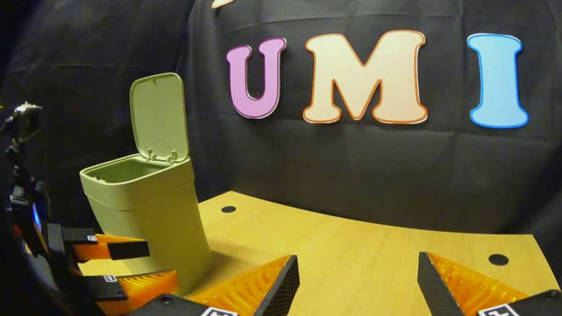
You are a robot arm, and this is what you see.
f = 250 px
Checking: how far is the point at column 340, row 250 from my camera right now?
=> 54.8 centimetres or so.
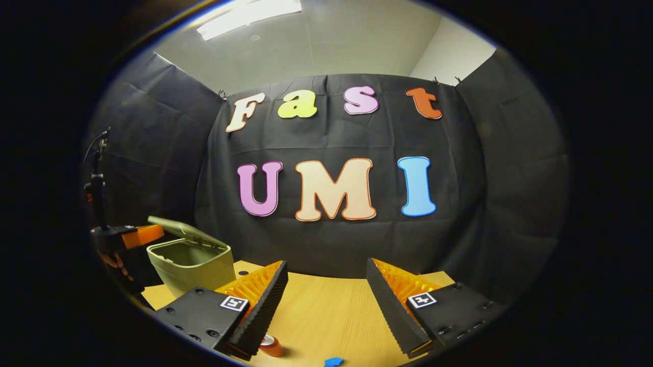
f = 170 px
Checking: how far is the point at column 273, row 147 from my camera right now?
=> 80.6 centimetres or so.
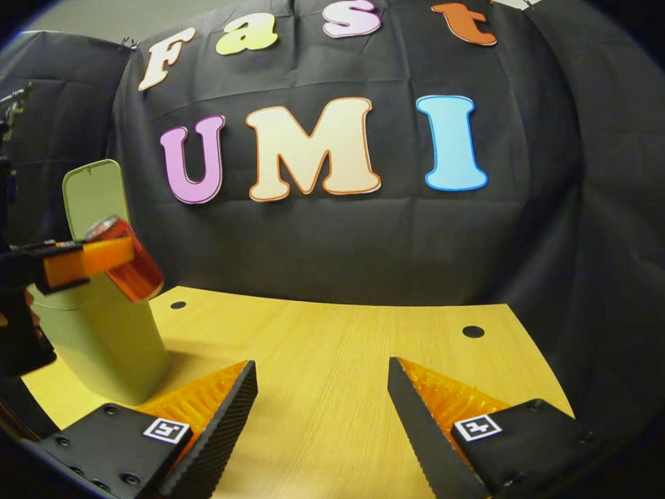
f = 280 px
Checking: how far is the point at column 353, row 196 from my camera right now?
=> 67.0 centimetres or so.
